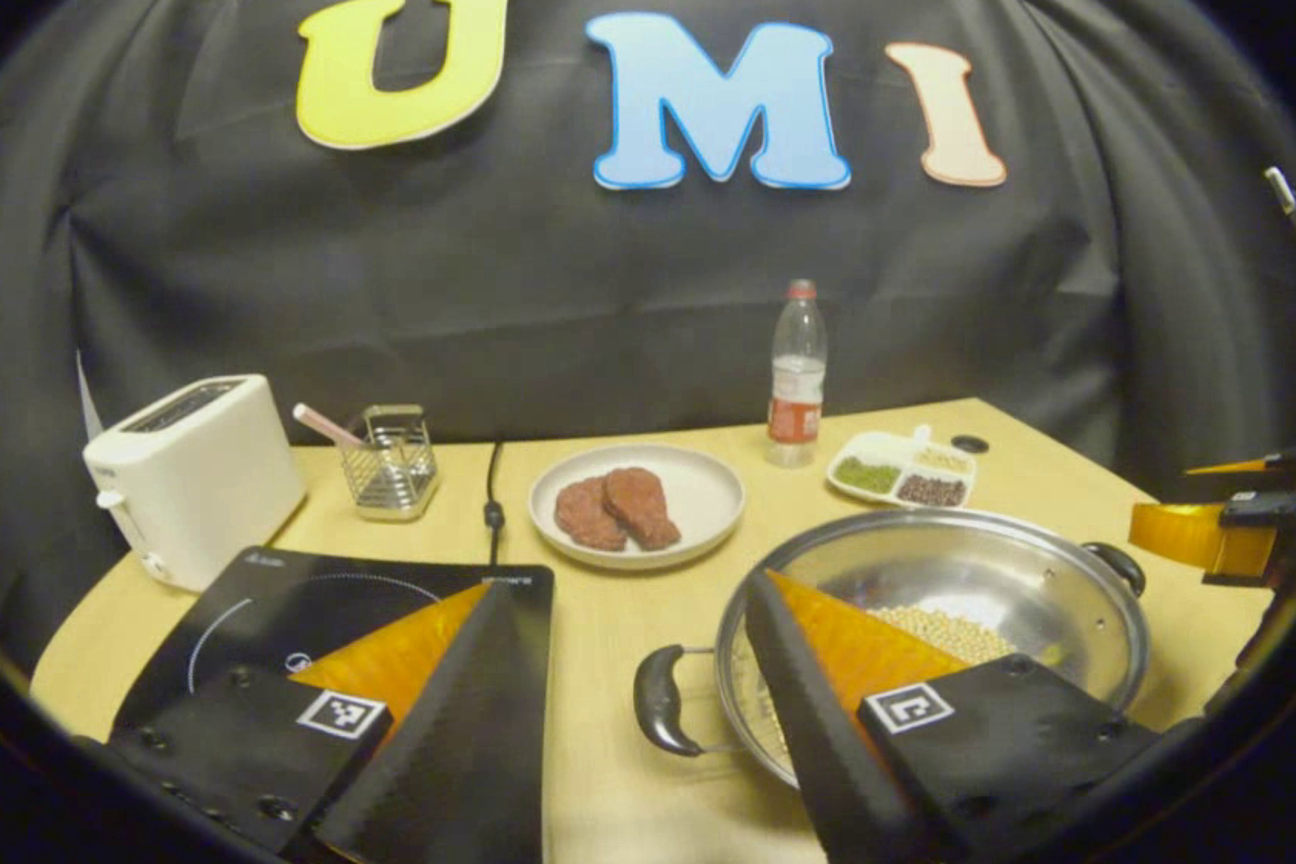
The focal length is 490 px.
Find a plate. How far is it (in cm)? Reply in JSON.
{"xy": [698, 482], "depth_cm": 51.3}
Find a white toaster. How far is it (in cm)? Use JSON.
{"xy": [211, 490], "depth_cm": 32.4}
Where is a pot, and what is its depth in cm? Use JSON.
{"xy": [965, 562], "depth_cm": 27.4}
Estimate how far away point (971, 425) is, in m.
0.584
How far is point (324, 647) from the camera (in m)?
0.219
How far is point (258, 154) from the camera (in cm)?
48.3
